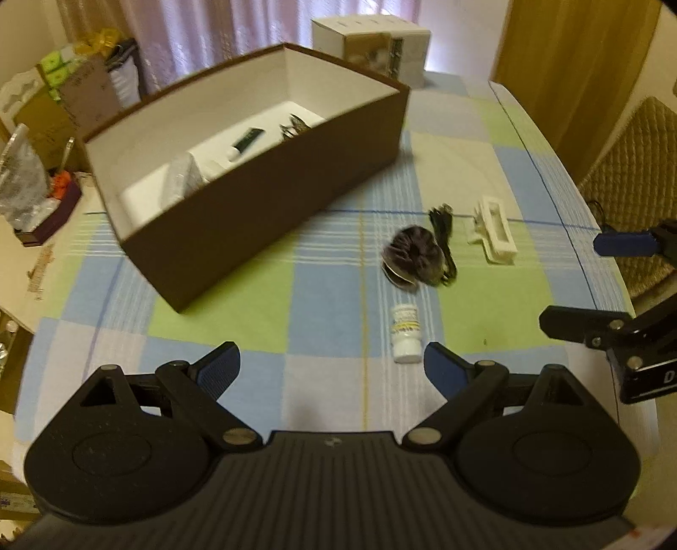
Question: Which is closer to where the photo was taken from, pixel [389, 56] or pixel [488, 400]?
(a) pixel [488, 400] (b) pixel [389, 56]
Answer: (a) pixel [488, 400]

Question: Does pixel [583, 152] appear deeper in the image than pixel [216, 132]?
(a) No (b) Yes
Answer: (b) Yes

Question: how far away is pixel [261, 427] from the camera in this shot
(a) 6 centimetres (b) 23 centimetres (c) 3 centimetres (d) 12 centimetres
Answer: (b) 23 centimetres

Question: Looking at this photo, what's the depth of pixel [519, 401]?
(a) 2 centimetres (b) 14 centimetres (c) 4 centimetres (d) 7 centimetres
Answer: (d) 7 centimetres

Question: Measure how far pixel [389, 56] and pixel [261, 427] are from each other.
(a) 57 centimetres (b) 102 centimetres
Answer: (a) 57 centimetres

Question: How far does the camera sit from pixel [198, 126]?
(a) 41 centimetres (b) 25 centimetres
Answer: (a) 41 centimetres

